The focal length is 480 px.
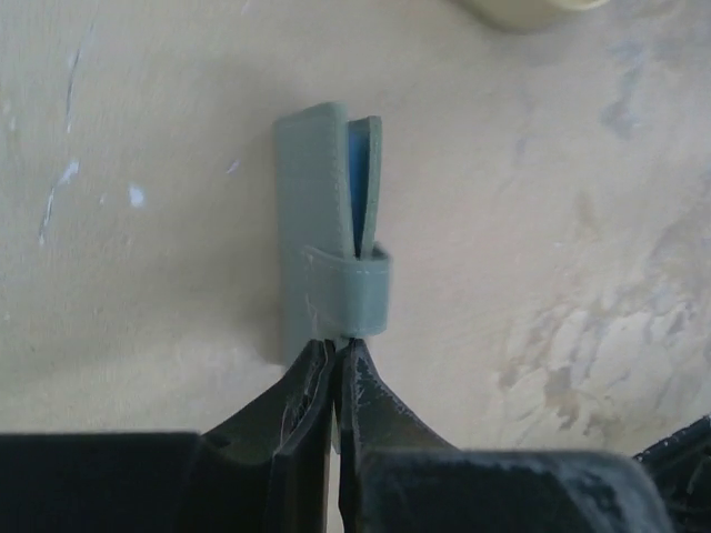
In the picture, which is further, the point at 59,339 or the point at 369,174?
the point at 59,339

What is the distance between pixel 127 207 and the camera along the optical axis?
0.172m

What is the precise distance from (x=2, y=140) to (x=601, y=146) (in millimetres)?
292

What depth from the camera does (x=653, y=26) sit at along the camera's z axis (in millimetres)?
288

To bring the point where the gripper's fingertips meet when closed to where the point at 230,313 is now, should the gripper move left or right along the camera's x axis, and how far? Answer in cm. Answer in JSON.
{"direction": "left", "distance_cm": 4.6}

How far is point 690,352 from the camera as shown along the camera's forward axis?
1.211 feet

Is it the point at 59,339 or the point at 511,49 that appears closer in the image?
the point at 59,339

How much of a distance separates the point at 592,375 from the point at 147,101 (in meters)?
0.304

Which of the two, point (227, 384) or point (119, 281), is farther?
point (227, 384)

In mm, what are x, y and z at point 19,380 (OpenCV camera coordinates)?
(-116, 39, 165)

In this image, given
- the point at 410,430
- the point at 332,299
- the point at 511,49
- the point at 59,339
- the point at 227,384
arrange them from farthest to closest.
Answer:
1. the point at 511,49
2. the point at 227,384
3. the point at 59,339
4. the point at 332,299
5. the point at 410,430

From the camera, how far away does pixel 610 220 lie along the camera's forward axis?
0.297 m

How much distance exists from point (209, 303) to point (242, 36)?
104mm

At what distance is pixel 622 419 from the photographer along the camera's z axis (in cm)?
34.0

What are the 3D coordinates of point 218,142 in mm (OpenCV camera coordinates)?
(-52, -47, 183)

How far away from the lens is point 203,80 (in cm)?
17.7

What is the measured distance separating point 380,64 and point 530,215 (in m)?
0.119

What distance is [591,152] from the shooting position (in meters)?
0.279

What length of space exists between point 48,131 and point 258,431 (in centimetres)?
13.8

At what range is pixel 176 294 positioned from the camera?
0.606ft

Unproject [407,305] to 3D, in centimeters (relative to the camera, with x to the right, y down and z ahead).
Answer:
(2.6, 2.0, 23.6)

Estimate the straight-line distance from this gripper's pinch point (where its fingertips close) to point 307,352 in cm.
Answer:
2.3

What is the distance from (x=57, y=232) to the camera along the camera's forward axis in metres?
0.164

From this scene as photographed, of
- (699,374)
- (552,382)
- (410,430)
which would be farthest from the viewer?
(699,374)

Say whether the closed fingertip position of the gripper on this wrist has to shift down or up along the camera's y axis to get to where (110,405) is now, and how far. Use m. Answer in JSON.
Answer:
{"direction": "down", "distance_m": 0.026}

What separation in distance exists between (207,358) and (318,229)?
0.259 ft

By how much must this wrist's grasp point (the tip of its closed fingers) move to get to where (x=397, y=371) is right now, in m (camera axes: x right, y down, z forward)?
(0.026, 0.026, 0.091)
